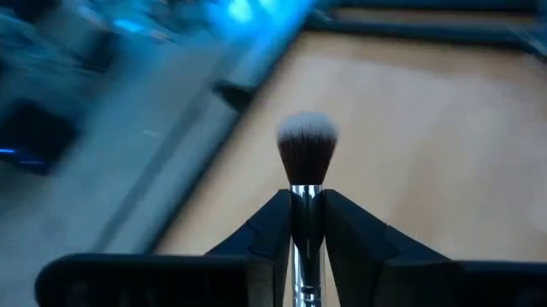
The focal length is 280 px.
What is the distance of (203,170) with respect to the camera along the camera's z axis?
0.426 m

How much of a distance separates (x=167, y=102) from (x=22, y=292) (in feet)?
5.740

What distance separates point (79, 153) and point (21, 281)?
1114 millimetres

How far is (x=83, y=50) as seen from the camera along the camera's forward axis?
2.858 m

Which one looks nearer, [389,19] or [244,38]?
[389,19]

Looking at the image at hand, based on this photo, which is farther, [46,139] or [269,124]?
[46,139]

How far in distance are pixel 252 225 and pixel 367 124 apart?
316 millimetres

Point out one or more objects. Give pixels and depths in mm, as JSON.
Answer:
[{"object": "fluffy-tipped brush", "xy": [305, 158], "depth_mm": 95}]

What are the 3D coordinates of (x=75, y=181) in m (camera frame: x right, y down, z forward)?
(-1.766, 0.217, 2.415)

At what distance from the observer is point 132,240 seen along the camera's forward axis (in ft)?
5.821

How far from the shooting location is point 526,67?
0.311m

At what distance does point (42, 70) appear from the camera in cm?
266.2

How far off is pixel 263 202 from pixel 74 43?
3399 millimetres

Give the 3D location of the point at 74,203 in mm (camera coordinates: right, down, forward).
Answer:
(-1656, 385, 2254)

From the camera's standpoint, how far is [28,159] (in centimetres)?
237.1

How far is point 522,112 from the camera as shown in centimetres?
29.0

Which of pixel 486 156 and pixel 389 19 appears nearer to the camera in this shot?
pixel 486 156

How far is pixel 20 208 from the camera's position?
258.7 centimetres
